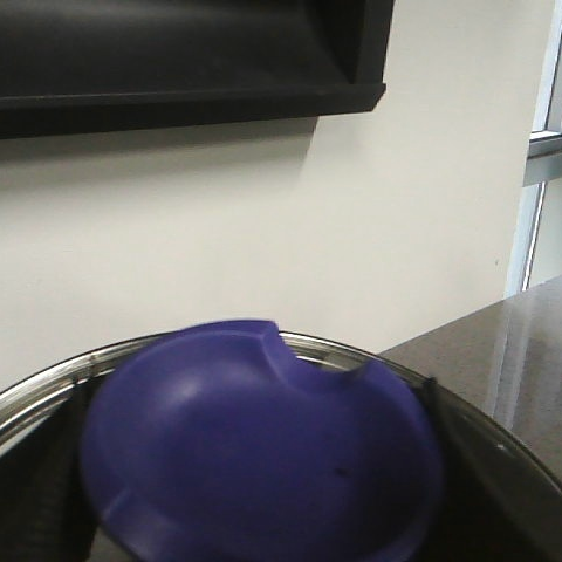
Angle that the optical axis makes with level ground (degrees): 25
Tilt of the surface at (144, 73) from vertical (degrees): 30
